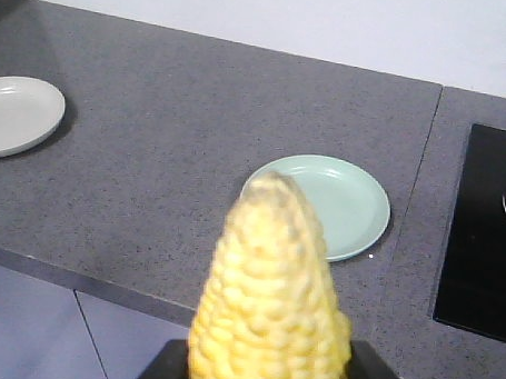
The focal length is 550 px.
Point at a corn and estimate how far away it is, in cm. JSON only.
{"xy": [268, 338], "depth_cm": 10.0}
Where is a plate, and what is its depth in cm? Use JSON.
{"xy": [350, 202], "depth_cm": 75.6}
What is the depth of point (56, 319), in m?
0.817
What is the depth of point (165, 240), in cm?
71.5
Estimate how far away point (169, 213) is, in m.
0.747
